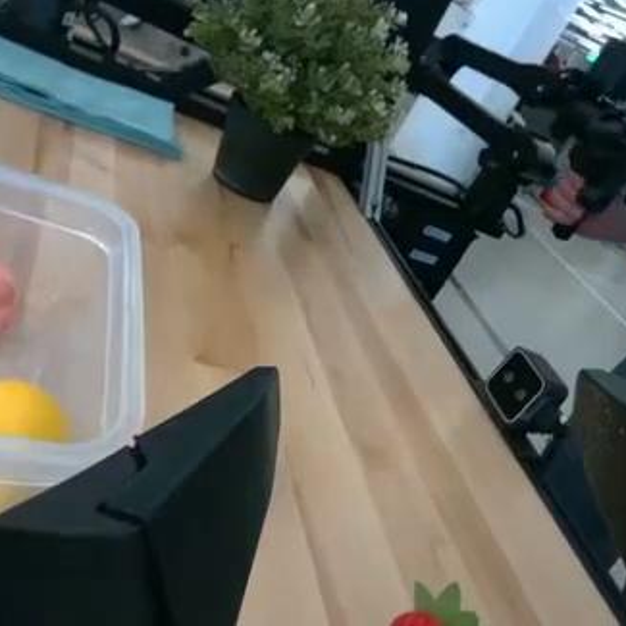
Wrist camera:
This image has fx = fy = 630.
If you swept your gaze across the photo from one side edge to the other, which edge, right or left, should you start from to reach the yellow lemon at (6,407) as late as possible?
Right.
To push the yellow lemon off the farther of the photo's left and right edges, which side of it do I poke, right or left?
Left.
